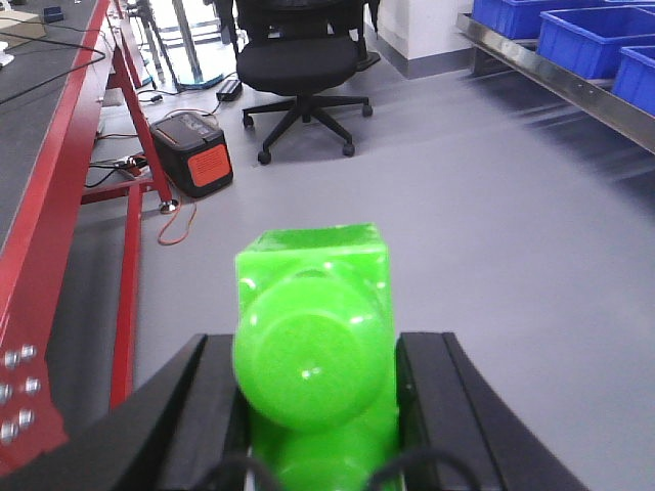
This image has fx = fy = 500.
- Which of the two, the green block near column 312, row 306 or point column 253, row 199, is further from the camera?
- Point column 253, row 199 is the farther one.
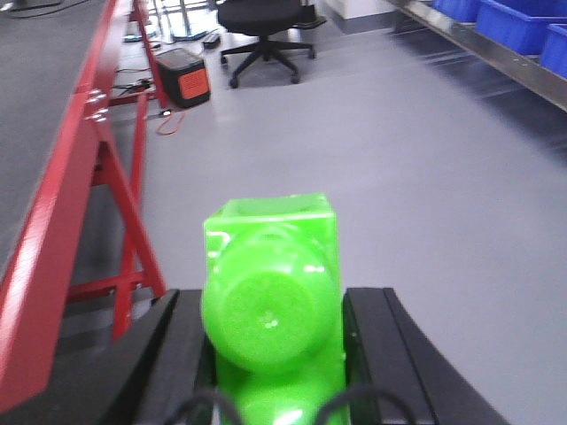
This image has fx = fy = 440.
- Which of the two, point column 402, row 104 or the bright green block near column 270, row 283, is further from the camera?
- Point column 402, row 104 is the farther one.
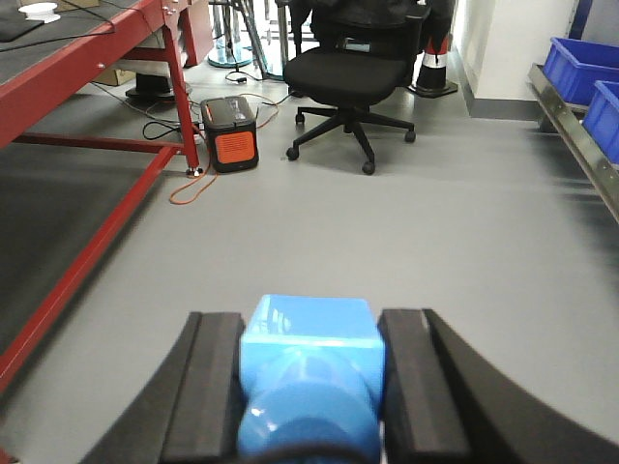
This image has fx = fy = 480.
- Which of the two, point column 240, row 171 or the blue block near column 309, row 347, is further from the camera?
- Point column 240, row 171 is the farther one.
